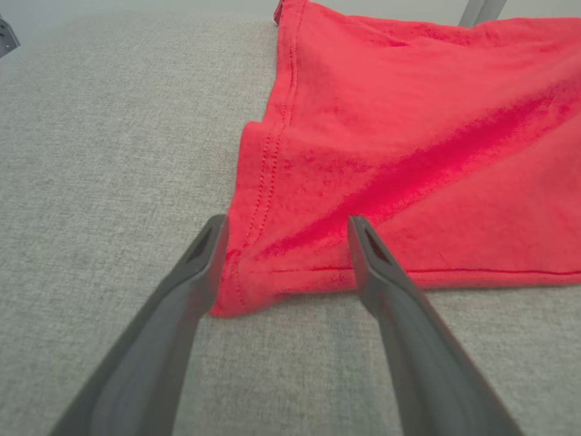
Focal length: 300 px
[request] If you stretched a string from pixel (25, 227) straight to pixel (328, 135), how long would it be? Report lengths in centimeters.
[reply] My estimate is 15.2 cm.
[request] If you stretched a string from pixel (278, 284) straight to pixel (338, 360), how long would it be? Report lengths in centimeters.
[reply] My estimate is 3.3 cm.
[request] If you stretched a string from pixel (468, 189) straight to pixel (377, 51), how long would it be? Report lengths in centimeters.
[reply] My estimate is 16.9 cm.
